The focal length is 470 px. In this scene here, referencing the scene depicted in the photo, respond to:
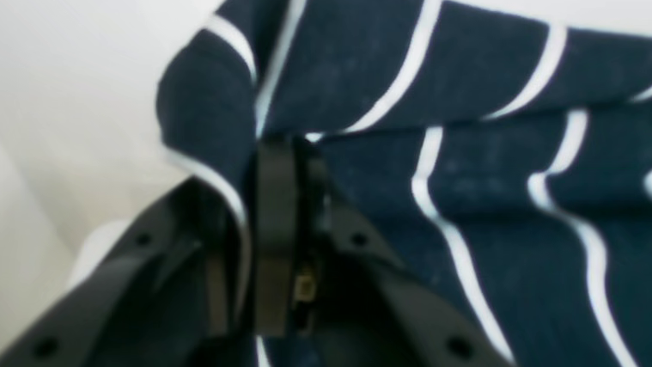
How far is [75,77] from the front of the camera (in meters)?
0.520

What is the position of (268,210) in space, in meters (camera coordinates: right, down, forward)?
(-0.012, 0.006, 0.098)

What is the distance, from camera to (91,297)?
6.7cm

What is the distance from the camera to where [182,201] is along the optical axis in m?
0.099

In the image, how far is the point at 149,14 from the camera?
1.548ft

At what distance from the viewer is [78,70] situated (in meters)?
0.515

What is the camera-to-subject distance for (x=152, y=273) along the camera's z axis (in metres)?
0.076

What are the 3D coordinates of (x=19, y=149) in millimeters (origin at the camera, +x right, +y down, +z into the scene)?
(-424, -48, 592)

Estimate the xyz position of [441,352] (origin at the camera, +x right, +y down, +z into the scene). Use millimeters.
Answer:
(15, 23, 65)

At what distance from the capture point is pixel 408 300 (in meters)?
0.074

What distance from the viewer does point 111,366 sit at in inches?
2.40

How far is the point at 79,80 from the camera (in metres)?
0.524
